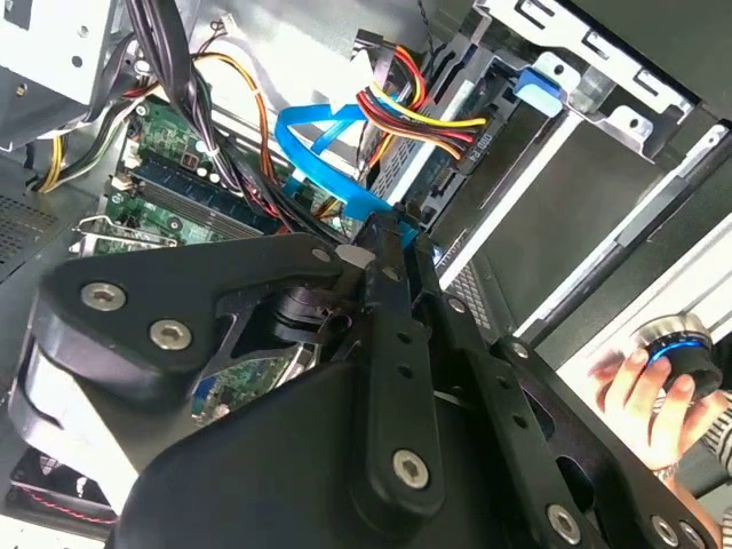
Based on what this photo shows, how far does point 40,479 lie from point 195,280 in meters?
0.314

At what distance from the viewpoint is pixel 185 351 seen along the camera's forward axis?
68 millimetres

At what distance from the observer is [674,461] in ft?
1.390

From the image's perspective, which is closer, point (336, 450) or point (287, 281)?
point (336, 450)

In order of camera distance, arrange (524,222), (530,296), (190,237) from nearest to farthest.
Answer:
(530,296), (524,222), (190,237)

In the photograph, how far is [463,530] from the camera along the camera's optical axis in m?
0.065

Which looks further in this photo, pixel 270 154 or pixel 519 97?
pixel 270 154

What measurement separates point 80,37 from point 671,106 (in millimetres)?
197

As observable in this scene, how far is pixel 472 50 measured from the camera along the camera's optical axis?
188 millimetres

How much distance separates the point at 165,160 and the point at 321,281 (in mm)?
255

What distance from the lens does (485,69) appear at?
16.4 cm

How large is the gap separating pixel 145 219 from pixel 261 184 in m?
0.130

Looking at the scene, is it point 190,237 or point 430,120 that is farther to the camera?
point 190,237

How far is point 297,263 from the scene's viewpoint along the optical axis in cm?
10.3

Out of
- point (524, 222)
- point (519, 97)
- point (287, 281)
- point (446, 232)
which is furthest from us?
point (524, 222)

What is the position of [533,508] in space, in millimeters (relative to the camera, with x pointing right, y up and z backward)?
(25, -34, -65)

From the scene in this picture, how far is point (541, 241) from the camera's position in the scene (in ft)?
0.835

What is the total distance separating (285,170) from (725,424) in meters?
0.774

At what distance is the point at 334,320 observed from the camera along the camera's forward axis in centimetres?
11.2

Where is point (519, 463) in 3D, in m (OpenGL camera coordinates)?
(0.025, -0.031, -0.072)

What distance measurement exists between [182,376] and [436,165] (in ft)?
0.464

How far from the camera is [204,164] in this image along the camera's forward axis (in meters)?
0.312

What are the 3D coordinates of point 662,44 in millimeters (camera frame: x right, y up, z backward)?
(89, 68, -134)
